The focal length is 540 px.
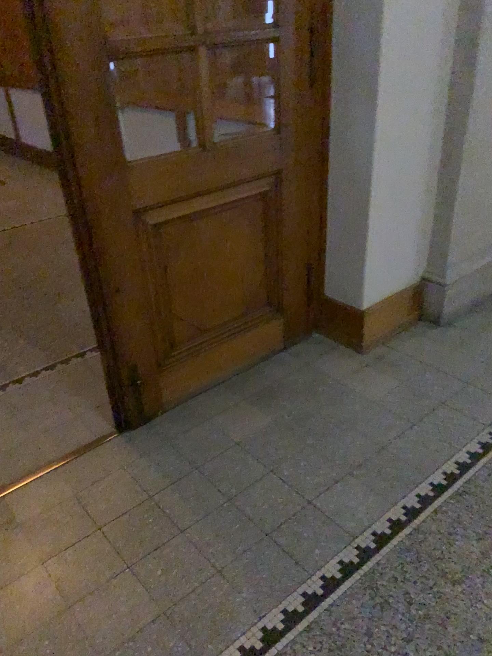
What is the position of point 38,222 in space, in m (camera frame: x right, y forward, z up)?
(-1.82, 4.78, 0.86)

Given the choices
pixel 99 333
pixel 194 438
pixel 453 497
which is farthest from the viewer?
pixel 194 438

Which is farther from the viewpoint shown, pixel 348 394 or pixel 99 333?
pixel 348 394

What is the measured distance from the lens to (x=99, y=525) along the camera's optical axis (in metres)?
1.85

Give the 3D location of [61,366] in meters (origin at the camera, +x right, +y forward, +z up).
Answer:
(-0.92, 2.73, -0.23)

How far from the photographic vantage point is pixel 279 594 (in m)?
1.59

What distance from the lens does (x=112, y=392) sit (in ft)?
7.20

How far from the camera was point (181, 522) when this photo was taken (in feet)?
6.04

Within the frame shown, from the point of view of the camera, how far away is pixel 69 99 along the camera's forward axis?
1646 millimetres

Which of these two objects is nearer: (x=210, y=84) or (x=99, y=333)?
(x=99, y=333)

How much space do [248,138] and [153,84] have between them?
7.11 ft

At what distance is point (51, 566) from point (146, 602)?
35 cm

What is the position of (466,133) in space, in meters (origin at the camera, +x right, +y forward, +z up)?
(1.00, 2.45, 0.85)

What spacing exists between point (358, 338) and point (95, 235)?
4.60ft

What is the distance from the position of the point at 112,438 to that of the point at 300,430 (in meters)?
0.77

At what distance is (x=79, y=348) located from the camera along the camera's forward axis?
2.88 metres

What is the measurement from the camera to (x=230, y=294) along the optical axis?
7.88 feet

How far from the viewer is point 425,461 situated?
2.03 m

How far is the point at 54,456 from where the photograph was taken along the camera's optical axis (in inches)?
85.3

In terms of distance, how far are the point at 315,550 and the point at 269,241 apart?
132cm

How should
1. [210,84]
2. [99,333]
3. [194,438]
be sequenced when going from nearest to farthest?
[99,333], [194,438], [210,84]

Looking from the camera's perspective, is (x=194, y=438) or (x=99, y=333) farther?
(x=194, y=438)

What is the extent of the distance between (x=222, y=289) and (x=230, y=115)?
1.64 metres
